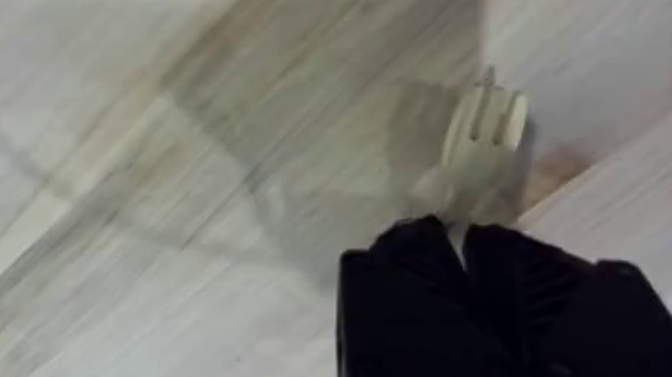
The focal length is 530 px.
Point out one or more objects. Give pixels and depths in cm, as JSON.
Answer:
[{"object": "fork", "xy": [483, 124], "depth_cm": 19.6}]

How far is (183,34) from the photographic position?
20.1cm

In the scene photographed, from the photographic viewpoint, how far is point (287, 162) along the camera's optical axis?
227 millimetres

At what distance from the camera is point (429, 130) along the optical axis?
0.224 metres

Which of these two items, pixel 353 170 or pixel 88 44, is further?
pixel 353 170

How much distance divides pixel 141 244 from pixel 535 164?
180 millimetres

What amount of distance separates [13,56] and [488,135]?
18.0 cm

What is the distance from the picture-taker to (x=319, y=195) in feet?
0.772

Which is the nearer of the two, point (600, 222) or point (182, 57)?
point (182, 57)

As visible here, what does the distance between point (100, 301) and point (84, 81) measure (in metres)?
0.109

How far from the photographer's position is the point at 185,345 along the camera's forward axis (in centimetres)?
26.9

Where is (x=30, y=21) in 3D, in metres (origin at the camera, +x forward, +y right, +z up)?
(0.196, -0.113, 0.062)

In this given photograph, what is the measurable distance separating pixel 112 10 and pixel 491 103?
143mm

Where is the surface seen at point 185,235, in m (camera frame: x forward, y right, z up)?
(0.241, -0.068, -0.022)

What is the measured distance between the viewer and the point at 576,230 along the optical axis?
0.251 metres

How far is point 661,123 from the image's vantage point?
22.9 cm

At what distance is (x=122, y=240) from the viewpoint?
0.240m

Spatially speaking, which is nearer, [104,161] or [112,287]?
[104,161]
